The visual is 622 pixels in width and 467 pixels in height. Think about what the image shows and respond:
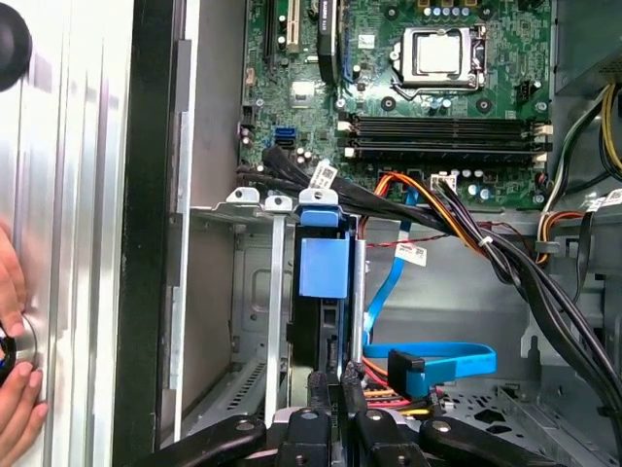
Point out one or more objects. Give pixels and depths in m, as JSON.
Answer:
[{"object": "metal drive cage", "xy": [248, 321], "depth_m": 0.329}, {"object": "disk", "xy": [321, 282], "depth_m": 0.172}]

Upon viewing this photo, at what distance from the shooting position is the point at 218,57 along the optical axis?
0.851 ft

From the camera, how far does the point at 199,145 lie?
234 millimetres

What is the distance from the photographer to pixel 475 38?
11.89 inches

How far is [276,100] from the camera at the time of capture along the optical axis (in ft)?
1.04

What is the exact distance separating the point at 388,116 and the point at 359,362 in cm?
20.6

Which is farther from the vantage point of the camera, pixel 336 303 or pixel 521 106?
pixel 521 106

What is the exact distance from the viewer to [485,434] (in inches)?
4.23

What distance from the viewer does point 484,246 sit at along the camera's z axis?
0.803 feet

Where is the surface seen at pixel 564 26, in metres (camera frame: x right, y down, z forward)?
(0.200, -0.167, 0.300)

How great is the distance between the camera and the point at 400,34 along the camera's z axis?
12.22 inches

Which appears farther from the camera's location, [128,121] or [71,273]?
[71,273]

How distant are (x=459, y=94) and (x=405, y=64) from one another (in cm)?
4.9

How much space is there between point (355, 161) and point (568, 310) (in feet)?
0.58

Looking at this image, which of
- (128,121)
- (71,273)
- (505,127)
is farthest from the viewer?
(71,273)

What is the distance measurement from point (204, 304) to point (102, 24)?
0.28m

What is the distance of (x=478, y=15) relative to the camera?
0.30 m

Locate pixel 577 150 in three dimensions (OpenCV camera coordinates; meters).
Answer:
(0.212, -0.070, 0.302)
